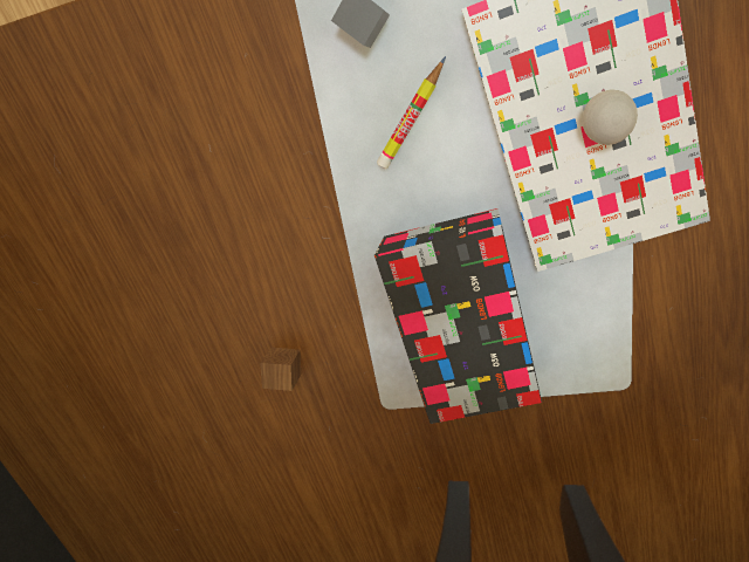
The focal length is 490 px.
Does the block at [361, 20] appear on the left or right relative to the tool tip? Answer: Left
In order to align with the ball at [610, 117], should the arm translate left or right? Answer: Right
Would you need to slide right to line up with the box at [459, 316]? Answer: Nope
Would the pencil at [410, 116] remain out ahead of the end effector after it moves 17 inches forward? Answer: Nope
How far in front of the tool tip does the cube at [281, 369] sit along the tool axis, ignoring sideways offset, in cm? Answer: About 31.3 centimeters
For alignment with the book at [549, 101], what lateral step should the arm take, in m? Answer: 0.057 meters right
